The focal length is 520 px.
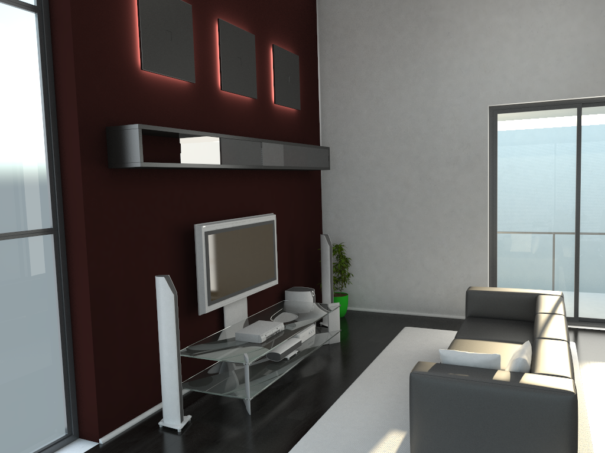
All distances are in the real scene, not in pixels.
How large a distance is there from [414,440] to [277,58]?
4.48 metres

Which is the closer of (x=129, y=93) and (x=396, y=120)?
(x=129, y=93)

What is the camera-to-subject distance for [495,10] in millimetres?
6299

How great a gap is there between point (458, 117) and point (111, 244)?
15.1 feet

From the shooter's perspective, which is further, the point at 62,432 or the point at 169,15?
the point at 169,15

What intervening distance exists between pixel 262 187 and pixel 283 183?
0.52m

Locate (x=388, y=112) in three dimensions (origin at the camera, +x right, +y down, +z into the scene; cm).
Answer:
(114, -151, 696)

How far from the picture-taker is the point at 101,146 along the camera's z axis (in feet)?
12.4

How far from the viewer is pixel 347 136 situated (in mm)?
7230

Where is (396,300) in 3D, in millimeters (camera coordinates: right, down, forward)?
(1286, 1012, 7151)

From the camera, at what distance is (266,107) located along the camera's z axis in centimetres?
599

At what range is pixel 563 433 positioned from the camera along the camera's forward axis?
285 cm

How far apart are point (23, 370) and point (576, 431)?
3.40m

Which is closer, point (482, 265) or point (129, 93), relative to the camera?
point (129, 93)

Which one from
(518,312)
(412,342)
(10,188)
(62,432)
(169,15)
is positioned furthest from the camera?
(412,342)

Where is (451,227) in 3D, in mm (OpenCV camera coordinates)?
(1922, 11, 6752)

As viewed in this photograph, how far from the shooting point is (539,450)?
2910 millimetres

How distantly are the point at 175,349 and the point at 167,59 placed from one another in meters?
2.35

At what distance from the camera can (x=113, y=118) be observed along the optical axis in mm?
3873

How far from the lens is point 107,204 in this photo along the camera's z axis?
3.83m

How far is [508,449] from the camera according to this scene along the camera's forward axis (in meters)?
2.98

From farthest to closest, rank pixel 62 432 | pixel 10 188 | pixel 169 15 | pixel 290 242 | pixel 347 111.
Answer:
1. pixel 347 111
2. pixel 290 242
3. pixel 169 15
4. pixel 62 432
5. pixel 10 188

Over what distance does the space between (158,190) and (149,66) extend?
0.99m
